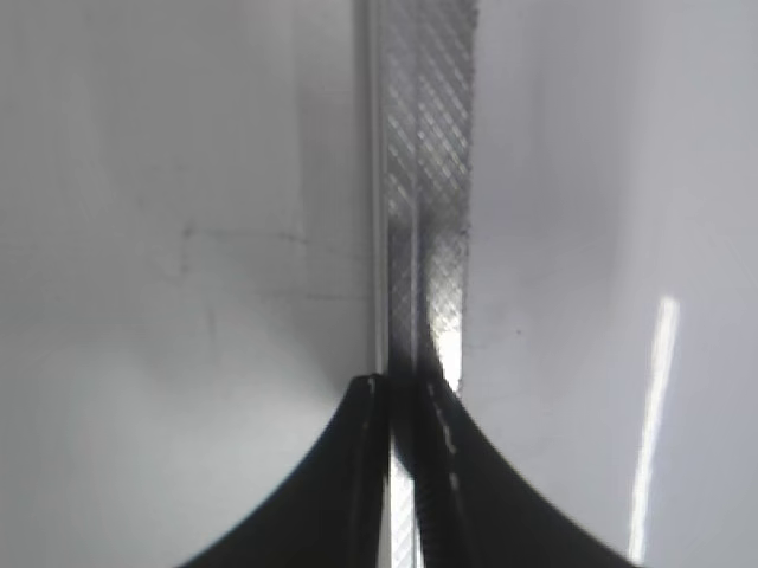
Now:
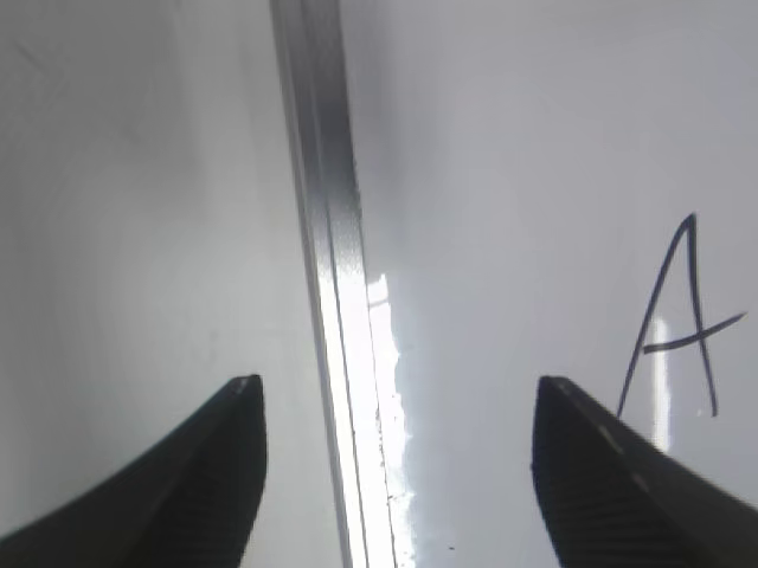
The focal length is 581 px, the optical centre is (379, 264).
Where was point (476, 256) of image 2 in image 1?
[662, 119]
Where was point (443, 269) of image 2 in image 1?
[602, 137]
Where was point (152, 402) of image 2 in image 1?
[82, 330]
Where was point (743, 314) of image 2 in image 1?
out of view
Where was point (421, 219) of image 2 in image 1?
[578, 37]
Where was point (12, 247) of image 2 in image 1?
out of view
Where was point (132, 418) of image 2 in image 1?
[47, 353]
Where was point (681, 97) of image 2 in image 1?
out of view
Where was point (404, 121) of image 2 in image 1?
out of view
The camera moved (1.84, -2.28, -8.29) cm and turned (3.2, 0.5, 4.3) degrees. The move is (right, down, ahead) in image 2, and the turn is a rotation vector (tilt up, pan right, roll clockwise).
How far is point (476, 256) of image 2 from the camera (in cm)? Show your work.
In image 1: (662, 119)
Lens distortion: small
With the camera's turn undone = (662, 119) rotated by (-3.2, -0.5, -4.3) degrees = (642, 133)
Shift in x = 642 - 476 = 166 px
Pixels from centre = 642 - 379 = 263 px
Depth = (focal length * move right - pixels from centre * move ahead) / shift = (581 * 1.84 - 263 * (-8.29)) / 166 = (1069.04 - (-2180.27)) / 166 = 3249.31 / 166 = 19.6 cm
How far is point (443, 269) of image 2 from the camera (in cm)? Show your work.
In image 1: (602, 137)
Lens distortion: small
With the camera's turn undone = (602, 137) rotated by (-3.2, -0.5, -4.3) degrees = (585, 155)
Shift in x = 585 - 443 = 142 px
Pixels from centre = 585 - 379 = 206 px
Depth = (focal length * move right - pixels from centre * move ahead) / shift = (581 * 1.84 - 206 * (-8.29)) / 142 = (1069.04 - (-1707.74)) / 142 = 2776.78 / 142 = 19.6 cm
